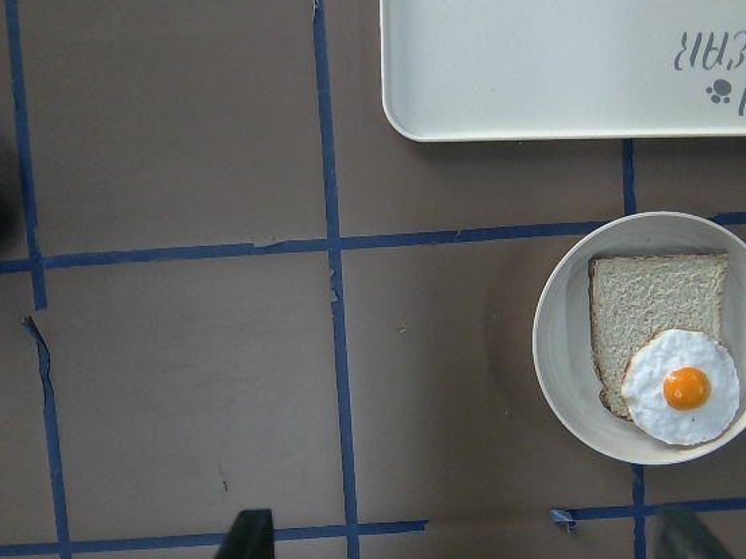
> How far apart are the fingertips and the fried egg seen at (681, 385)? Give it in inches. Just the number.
14.9
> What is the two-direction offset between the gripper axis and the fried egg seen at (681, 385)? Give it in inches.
7.7 to the right and 1.8 down
